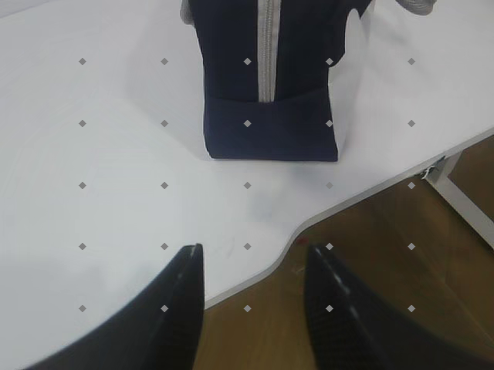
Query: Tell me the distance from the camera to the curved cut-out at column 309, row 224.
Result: ~321 millimeters
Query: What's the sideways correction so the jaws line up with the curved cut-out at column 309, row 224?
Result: right 49 millimeters
